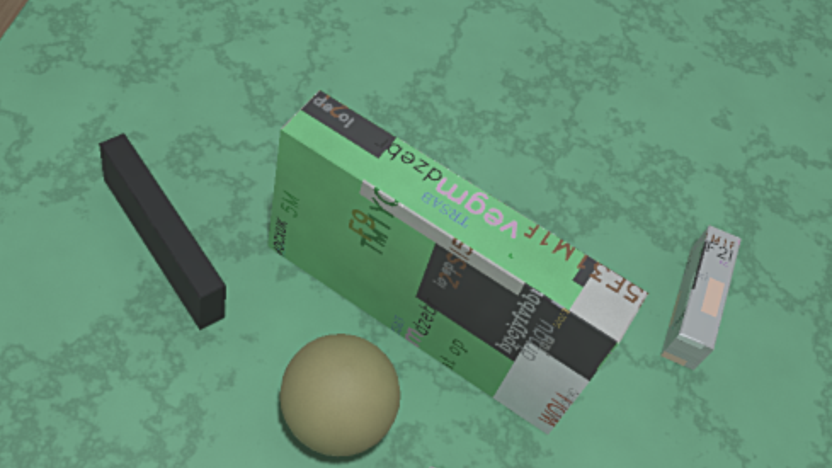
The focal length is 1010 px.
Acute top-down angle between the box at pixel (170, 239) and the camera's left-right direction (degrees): 54 deg
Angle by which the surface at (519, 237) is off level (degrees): 0 deg
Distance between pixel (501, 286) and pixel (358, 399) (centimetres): 8.1 cm
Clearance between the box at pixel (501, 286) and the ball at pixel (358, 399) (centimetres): 3.0 cm
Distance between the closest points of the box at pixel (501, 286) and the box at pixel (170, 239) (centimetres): 4.2 cm
